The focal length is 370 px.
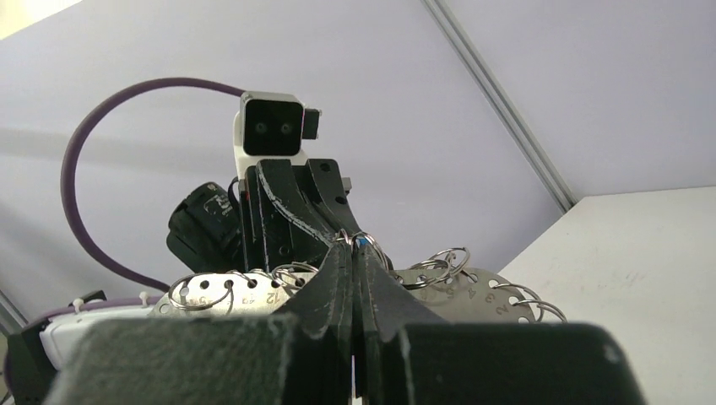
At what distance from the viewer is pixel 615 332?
1.467 ft

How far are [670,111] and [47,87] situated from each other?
1019 millimetres

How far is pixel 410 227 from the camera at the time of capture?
778mm

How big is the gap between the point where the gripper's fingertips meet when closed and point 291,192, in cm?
8.7

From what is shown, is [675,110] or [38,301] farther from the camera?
[38,301]

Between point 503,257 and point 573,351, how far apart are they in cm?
85.9

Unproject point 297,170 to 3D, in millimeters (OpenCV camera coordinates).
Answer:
(-41, -24, 247)

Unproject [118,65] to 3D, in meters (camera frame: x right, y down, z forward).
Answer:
(-0.433, -0.253, 0.650)

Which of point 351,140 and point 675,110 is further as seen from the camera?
point 351,140

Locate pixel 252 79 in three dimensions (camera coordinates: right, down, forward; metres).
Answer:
(-0.207, -0.245, 0.706)

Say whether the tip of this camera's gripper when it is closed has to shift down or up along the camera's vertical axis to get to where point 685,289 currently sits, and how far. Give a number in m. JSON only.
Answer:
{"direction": "down", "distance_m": 0.085}

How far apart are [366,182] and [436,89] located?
260 millimetres

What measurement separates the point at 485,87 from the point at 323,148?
390 millimetres

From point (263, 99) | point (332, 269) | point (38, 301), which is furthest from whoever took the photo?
point (38, 301)

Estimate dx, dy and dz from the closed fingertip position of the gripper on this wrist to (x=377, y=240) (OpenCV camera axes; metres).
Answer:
(0.041, 0.054, 0.612)

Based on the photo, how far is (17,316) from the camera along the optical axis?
595 mm

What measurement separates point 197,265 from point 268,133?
135 mm

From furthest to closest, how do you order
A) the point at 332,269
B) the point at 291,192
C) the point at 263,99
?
the point at 263,99
the point at 291,192
the point at 332,269

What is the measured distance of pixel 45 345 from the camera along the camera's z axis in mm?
366

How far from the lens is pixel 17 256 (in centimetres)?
61.1

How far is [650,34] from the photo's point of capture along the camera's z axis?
0.51 meters

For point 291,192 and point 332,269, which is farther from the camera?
point 291,192

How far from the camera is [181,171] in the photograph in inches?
26.35

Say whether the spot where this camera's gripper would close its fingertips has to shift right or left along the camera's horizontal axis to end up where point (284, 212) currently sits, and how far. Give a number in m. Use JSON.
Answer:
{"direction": "left", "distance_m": 0.041}

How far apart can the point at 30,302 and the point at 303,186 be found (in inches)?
25.96

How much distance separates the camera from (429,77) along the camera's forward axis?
79.0cm

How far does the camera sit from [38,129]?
61.9 centimetres
